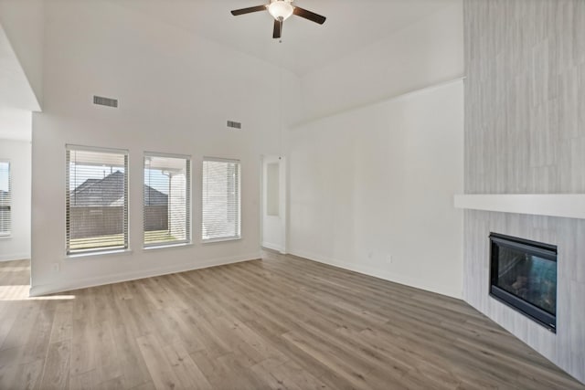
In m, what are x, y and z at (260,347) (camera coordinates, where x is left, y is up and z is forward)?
(0.30, -1.47, 2.57)

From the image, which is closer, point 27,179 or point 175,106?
point 175,106

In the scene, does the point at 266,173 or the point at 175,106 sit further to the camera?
the point at 266,173

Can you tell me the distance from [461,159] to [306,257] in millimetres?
3827

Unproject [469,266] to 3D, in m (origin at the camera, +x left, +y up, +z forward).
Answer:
(-2.41, -0.97, 3.65)

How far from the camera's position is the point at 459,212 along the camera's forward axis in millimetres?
3863

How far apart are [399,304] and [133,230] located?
14.7ft

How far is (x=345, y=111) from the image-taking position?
5520 millimetres

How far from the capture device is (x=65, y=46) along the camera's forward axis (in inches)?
161

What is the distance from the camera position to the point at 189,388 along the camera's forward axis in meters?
2.01

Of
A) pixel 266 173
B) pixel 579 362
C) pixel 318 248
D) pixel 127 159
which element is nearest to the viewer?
pixel 579 362

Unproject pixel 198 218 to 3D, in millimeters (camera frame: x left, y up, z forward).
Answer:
(1920, -487, 5484)

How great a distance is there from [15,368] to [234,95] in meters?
5.35

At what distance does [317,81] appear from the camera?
666 cm

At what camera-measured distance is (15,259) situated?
5977 mm

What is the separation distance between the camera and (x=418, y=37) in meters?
4.67

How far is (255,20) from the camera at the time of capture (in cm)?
486

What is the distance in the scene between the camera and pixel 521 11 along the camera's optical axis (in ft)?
9.03

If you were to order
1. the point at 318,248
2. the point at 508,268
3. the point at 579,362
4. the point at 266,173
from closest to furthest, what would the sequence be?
the point at 579,362 < the point at 508,268 < the point at 318,248 < the point at 266,173

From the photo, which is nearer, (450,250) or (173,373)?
(173,373)

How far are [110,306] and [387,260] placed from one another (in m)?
4.27

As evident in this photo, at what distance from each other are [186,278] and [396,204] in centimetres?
392

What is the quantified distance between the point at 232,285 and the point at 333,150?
3.38 m
